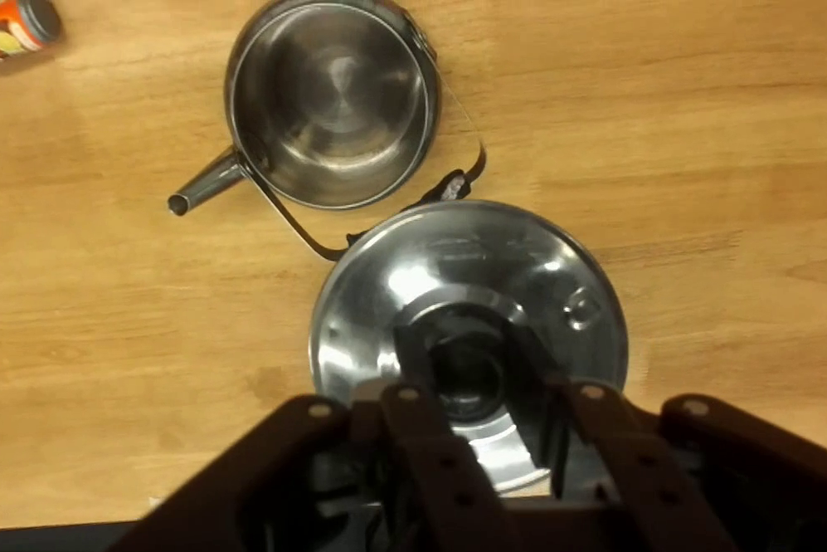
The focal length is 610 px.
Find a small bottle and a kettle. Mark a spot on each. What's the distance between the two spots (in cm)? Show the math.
Small bottle: at (1, 34), depth ≈ 33.6 cm
Kettle: at (333, 100), depth ≈ 36.7 cm
Offset in the image plane ≈ 18.4 cm
Depth offset = 36.7 − 33.6 = 3.1 cm
Straight-line distance = √(offset in the image plane² + depth offset²) = √(18.4² + 3.1²) = 18.7 cm
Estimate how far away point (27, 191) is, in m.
0.409
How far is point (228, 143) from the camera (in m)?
0.387
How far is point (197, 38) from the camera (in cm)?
35.9
